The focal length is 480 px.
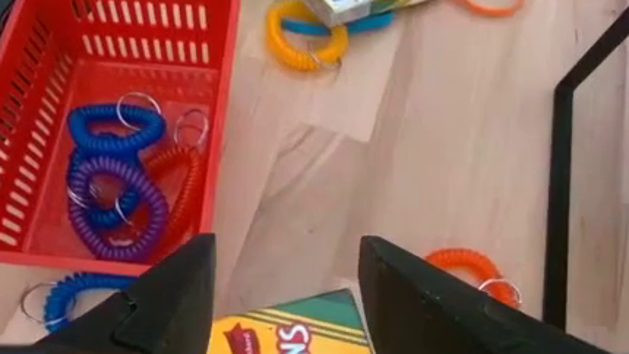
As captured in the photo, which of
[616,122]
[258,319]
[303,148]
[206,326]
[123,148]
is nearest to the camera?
[206,326]

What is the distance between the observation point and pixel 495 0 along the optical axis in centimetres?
33.3

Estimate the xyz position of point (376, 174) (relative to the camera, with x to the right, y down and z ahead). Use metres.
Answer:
(0.033, -0.001, 0.269)

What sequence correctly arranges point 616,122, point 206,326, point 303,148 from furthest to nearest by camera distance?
1. point 616,122
2. point 303,148
3. point 206,326

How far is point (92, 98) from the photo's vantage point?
26.3 cm

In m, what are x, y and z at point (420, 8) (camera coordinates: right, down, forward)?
(0.069, -0.112, 0.323)

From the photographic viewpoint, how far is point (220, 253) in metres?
0.239

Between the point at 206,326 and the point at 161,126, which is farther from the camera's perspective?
the point at 161,126

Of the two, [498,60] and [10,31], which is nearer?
[10,31]

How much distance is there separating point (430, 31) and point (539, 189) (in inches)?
4.64

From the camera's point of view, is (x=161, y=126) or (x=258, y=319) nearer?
(x=258, y=319)

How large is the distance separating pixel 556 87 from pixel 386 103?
10.5 centimetres

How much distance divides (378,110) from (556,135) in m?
0.104

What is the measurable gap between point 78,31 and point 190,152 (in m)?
0.098

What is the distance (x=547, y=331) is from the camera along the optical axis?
0.226ft

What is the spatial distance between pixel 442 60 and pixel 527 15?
0.073 meters

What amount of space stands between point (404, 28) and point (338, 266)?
0.539 feet

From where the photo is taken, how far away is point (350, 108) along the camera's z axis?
0.934 feet

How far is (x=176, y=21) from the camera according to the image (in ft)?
0.830

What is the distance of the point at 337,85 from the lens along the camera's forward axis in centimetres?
29.0

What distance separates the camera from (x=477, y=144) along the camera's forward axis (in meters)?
0.285

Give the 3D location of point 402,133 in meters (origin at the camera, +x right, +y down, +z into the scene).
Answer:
(0.050, -0.025, 0.282)

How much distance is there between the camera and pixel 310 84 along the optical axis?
0.288 meters
